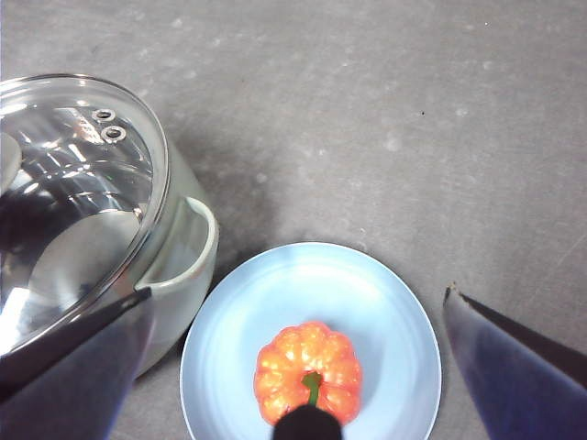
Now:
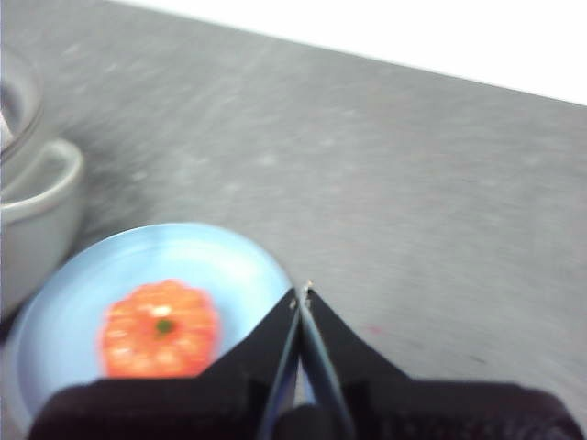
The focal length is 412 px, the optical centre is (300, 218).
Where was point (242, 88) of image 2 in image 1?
[356, 47]
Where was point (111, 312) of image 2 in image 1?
[262, 361]
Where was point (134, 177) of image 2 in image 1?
[257, 179]
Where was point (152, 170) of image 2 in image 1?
[273, 168]
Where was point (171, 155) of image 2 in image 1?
[289, 148]
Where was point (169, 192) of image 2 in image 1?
[292, 194]
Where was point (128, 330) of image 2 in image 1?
[281, 384]
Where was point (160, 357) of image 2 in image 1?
hidden
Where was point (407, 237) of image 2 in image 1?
[564, 240]
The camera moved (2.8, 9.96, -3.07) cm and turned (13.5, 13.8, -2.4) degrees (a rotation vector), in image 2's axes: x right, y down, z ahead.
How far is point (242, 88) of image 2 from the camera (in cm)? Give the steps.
Same point in image 1: (356, 47)
Lens distortion: small
With the camera's turn undone = (356, 47) rotated by (-13.5, -13.8, 2.4) degrees = (260, 154)
Parallax in y = 154 − 88 = 66 px
Pixels from centre = 154 − 218 = -64 px
Depth = (focal length × move down − pixels from centre × move ahead) ÷ parallax = (412 × 9.96 − (-64) × (-3.07)) ÷ 66 = (4103.52 − 196.48) ÷ 66 = 3907.04 ÷ 66 = 59.2 cm
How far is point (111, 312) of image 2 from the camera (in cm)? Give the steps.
Same point in image 1: (262, 361)
Lens distortion: small
With the camera's turn undone = (262, 361) rotated by (-13.5, -13.8, 2.4) degrees = (136, 491)
Parallax in y = 491 − 312 = 179 px
Pixels from centre = 491 − 218 = 273 px
Depth = (focal length × move down − pixels from centre × move ahead) ÷ parallax = (412 × 9.96 − 273 × (-3.07)) ÷ 179 = (4103.52 − (-838.11)) ÷ 179 = 4941.63 ÷ 179 = 27.6 cm
